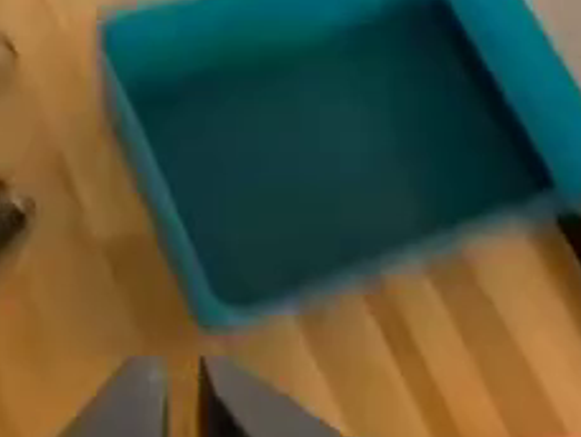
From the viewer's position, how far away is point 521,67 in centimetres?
54.9

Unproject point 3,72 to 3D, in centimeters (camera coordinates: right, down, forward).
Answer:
(-17.7, -9.1, 48.9)

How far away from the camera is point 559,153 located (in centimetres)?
54.4

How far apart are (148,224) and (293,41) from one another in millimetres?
163

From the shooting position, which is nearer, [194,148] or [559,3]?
[194,148]

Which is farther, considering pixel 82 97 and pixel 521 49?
pixel 521 49

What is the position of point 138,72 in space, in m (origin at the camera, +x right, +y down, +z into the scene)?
(-0.095, -0.090, 0.502)

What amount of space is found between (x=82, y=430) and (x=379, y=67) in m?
0.510

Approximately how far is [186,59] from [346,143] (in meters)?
0.114

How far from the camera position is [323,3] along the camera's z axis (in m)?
0.543

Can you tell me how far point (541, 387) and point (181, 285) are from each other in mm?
219

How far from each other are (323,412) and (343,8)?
26.1cm

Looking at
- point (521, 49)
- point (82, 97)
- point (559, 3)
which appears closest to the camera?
point (82, 97)

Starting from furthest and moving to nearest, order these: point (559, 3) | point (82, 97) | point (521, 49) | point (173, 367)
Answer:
point (559, 3) > point (521, 49) > point (82, 97) > point (173, 367)

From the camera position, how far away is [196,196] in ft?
1.622

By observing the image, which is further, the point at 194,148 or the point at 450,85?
the point at 450,85

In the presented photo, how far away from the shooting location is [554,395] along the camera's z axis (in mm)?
516

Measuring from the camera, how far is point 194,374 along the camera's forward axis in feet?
1.492

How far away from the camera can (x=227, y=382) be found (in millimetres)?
96

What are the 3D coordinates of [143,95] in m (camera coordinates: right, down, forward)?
(-0.093, -0.077, 0.508)

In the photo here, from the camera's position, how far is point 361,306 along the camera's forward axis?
500 mm

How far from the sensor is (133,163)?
1.549 ft

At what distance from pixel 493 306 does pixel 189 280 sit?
7.61 inches
